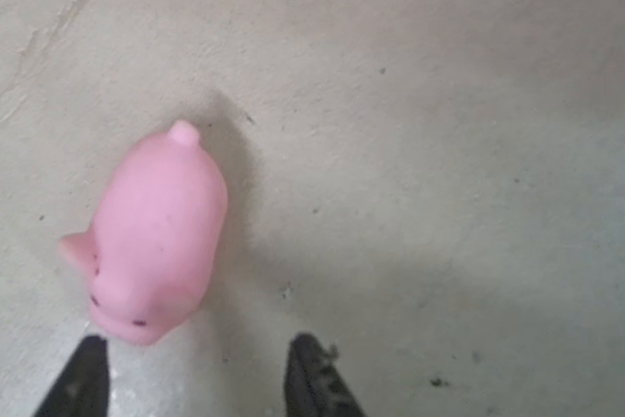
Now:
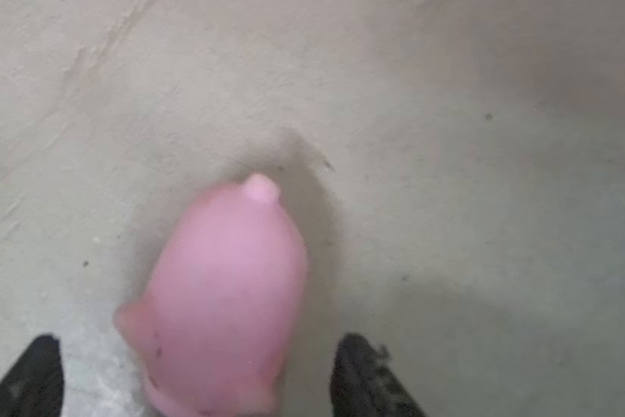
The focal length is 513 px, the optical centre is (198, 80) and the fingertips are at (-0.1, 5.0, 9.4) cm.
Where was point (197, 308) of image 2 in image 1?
[129, 236]
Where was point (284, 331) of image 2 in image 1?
[205, 250]
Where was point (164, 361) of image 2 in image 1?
[102, 284]
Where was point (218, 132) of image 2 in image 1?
[155, 97]
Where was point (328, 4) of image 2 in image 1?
out of view
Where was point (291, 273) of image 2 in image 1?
[209, 200]
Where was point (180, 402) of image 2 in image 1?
[116, 318]
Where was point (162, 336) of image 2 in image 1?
[101, 264]
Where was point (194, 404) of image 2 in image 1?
[127, 316]
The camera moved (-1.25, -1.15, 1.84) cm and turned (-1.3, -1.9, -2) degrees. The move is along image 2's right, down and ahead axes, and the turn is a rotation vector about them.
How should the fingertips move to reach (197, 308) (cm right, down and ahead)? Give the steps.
Same point in image 1: (129, 236)
Lens distortion: small
Corrected for the turn = (129, 236) rotated by (1.3, 1.9, 2) degrees = (142, 221)
Shift in y = 221 - 308 = -87 px
Pixels from centre = 221 - 80 = 141 px
Depth = (focal length * move down - pixels from centre * move ahead) / shift = (513 * (-1.15) - 141 * 1.84) / (-87) = (-589.95 - 259.44) / (-87) = -849.39 / (-87) = 9.8 cm
Right of the camera ~ 0.0 cm
Down from the camera ~ 4.1 cm
From the fingertips = (right, down, depth) - fingertips = (0.0, 4.1, 9.8) - (-0.1, 5.0, 9.4) = (0.1, -0.9, 0.4) cm
Would closing now pinch that exact spot? maybe
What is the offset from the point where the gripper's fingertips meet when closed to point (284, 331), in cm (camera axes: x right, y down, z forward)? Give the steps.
Same point in image 1: (205, 250)
Lens distortion: small
Corrected for the turn = (205, 250) rotated by (1.3, 1.9, 2) degrees = (216, 238)
Shift in y = 238 - 331 = -93 px
Pixels from centre = 238 - 80 = 158 px
Depth = (focal length * move down - pixels from centre * move ahead) / shift = (513 * (-1.15) - 158 * 1.84) / (-93) = (-589.95 - 290.72) / (-93) = -880.67 / (-93) = 9.5 cm
Right of the camera ~ 1.6 cm
Down from the camera ~ 4.4 cm
From the fingertips = (right, down, depth) - fingertips = (1.6, 4.4, 9.5) - (-0.1, 5.0, 9.4) = (1.7, -0.6, 0.1) cm
Would closing now pinch that exact spot? yes
